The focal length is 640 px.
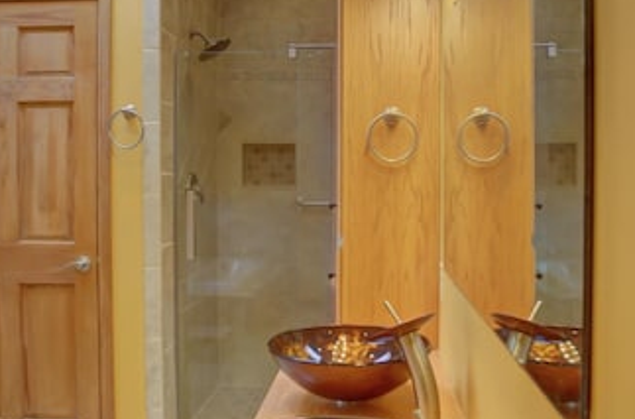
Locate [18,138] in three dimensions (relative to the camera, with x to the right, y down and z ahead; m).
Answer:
(-1.27, -0.30, 2.81)

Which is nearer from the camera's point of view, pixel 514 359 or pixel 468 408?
pixel 514 359

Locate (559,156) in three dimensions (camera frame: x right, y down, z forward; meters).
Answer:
(0.28, -0.06, 0.72)

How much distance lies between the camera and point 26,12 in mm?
2791

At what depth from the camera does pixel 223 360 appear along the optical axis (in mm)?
3731

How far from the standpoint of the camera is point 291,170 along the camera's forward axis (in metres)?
3.77

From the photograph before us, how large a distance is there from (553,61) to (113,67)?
92.7 inches

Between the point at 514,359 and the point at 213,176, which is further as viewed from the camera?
the point at 213,176

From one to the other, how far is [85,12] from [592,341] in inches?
106

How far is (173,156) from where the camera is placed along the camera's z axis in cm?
291

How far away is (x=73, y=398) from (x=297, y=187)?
5.23 ft

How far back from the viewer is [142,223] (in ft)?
9.12

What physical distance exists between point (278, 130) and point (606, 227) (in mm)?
3280

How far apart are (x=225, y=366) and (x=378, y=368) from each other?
258 cm

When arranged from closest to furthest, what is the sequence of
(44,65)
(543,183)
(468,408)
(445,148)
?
(543,183) < (468,408) < (445,148) < (44,65)

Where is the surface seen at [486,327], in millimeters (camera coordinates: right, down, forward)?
(314, 218, 1156)

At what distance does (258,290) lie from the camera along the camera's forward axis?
3.76m

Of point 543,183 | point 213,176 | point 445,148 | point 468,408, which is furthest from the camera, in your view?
point 213,176

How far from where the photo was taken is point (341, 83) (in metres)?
2.20

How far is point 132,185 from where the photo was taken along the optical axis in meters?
2.77

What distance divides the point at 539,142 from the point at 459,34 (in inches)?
30.5

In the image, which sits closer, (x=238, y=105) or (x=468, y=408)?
(x=468, y=408)

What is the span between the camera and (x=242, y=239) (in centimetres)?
380
